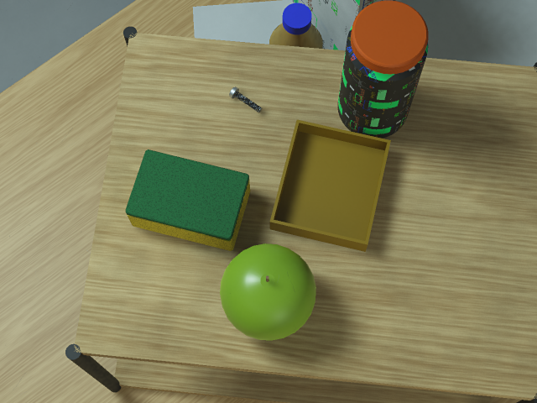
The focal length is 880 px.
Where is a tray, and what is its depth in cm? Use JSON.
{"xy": [330, 185], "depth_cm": 80.6}
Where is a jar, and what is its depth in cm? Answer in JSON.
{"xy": [382, 68], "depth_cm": 69.7}
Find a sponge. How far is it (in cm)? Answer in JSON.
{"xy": [189, 200], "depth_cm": 76.4}
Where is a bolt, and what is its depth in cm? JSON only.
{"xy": [243, 99], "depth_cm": 83.1}
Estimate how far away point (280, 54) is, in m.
0.86
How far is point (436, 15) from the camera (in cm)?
110.9
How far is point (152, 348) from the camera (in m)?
0.76
